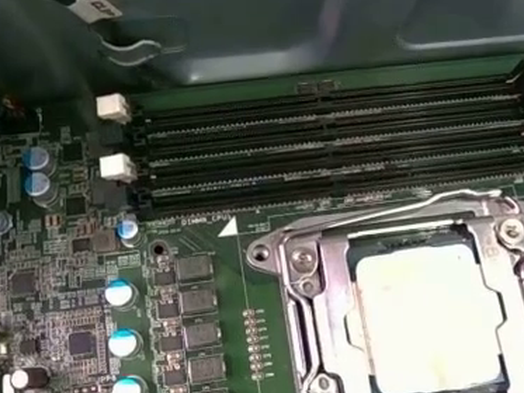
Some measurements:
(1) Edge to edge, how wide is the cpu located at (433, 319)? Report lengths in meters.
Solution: About 0.044 meters.
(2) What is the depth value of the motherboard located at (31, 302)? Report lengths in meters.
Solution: About 0.172 meters.
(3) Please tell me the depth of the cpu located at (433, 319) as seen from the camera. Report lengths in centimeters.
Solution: About 17.0 centimeters.
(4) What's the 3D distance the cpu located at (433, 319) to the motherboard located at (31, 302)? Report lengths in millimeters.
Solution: About 124 millimeters.
